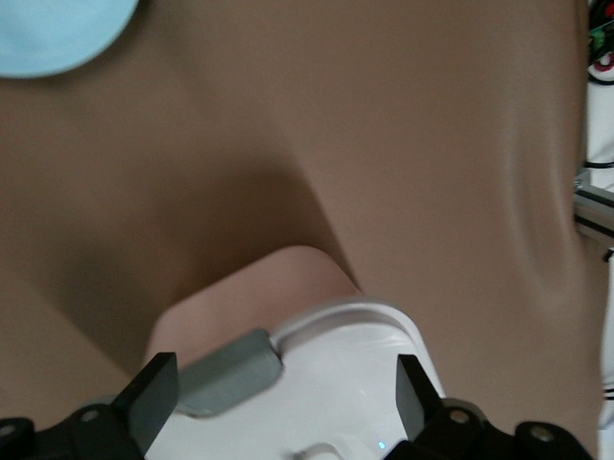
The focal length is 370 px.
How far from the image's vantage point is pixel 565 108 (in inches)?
15.17

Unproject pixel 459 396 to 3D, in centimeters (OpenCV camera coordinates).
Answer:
(22.5, 24.5, 55.7)

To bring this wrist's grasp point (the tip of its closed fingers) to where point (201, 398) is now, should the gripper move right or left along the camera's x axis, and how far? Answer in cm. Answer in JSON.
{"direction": "left", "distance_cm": 5.3}

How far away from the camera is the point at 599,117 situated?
0.415 metres

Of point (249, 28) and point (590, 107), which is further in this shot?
point (590, 107)

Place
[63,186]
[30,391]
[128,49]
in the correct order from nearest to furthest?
[128,49] → [63,186] → [30,391]

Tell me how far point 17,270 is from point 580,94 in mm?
562

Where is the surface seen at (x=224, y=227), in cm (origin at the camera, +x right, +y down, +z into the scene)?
(-8.0, -0.6, 34.4)

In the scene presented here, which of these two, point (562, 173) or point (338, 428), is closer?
point (338, 428)

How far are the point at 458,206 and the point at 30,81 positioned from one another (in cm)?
39.4

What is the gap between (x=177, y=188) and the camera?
318 mm

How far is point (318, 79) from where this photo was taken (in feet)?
1.016

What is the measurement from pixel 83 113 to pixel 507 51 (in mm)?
368

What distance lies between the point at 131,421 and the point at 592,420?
89.3 centimetres

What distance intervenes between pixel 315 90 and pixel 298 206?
0.344ft

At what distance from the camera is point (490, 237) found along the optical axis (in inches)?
17.09

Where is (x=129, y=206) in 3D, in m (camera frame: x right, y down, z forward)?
(-0.153, -0.023, 0.313)

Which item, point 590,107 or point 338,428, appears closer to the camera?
point 338,428

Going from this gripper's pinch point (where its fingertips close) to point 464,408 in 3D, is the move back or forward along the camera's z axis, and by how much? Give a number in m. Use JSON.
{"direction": "back", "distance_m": 0.058}

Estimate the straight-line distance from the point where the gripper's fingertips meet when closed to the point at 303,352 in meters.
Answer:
0.063

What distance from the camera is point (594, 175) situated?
0.445 m

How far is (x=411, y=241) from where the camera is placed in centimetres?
40.8

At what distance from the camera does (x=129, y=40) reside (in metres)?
0.264

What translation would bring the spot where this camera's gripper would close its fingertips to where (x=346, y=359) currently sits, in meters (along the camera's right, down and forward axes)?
(0.034, 0.019, 0.074)

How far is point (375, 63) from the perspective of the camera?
0.317 meters

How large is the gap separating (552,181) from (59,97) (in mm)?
483

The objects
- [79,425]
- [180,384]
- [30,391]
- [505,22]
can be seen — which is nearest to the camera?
[79,425]
